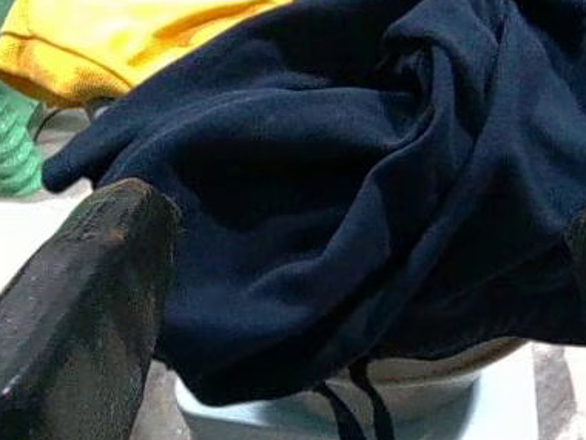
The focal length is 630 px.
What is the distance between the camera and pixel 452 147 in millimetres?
206

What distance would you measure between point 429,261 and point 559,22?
0.109 m

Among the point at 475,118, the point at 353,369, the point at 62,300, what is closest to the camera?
the point at 62,300

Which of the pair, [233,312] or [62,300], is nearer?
[62,300]

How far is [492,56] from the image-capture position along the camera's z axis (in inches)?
8.61

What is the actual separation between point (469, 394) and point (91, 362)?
503 millimetres

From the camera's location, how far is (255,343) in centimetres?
21.6

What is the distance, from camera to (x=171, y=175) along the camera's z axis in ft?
0.712

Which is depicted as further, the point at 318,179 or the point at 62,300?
the point at 318,179

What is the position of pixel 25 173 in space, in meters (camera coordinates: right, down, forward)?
(-0.444, -0.077, 1.056)

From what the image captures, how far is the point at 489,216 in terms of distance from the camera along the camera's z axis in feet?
0.697

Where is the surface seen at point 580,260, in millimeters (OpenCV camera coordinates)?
(48, 7, 101)

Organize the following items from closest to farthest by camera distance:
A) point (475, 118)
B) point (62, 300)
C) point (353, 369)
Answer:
1. point (62, 300)
2. point (475, 118)
3. point (353, 369)

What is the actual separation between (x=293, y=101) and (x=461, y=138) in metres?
0.059

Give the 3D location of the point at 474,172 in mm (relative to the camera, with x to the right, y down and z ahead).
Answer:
(61, -16, 205)

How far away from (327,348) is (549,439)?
0.649 metres

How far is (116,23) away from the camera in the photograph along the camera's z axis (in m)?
0.304

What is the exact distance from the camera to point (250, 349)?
0.218 meters

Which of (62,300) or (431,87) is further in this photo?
(431,87)

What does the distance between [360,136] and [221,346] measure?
0.285 feet

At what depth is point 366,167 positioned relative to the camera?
0.216m

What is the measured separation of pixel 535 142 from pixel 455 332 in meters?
0.092

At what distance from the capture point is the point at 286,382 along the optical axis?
233mm
